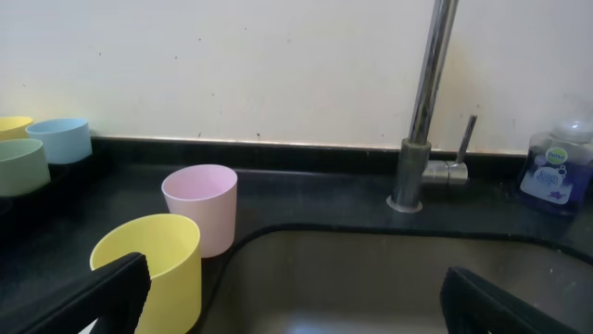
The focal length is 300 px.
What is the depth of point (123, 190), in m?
0.465
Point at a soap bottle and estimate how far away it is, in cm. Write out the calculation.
Location: (554, 172)
Edge pixels: (546, 211), (571, 122)
Apparent span = √((571 − 546)² + (211 − 122)²) = 92 px
True span ≈ 12.3 cm
Depth = focal length × true span ÷ apparent span = 300 × 12.3 ÷ 92 = 40.1 cm
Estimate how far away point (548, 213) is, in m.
0.418
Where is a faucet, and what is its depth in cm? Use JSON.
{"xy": [422, 110], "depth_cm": 37.4}
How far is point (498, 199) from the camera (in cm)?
44.7
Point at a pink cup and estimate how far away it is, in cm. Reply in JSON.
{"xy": [200, 206], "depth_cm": 29.3}
